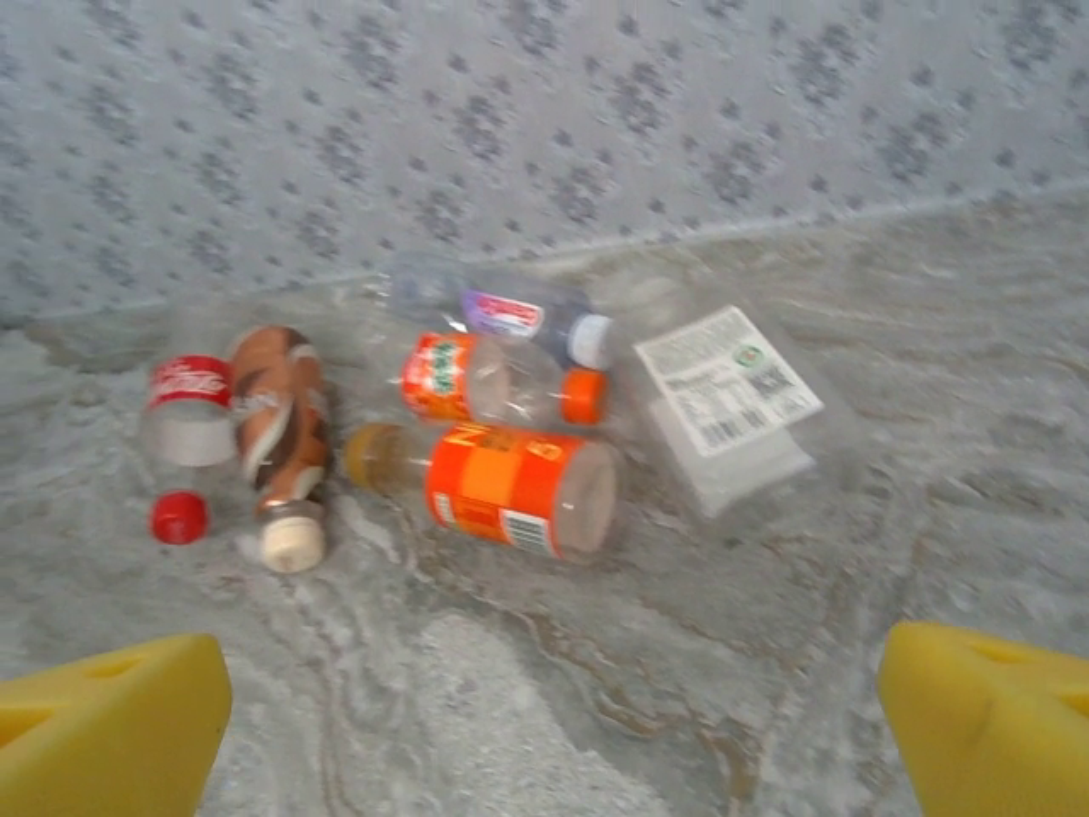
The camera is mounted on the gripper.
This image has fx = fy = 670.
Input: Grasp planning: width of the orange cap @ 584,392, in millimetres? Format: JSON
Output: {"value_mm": 25}
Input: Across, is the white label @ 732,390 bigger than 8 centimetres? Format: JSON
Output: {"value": false}
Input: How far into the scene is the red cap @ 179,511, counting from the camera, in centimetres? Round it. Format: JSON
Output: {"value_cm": 38}
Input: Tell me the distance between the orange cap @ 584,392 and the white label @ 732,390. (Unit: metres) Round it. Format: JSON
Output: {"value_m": 0.08}
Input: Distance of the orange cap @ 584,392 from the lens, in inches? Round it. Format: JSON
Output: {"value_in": 14}
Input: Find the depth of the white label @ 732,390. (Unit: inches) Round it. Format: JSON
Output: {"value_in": 13}
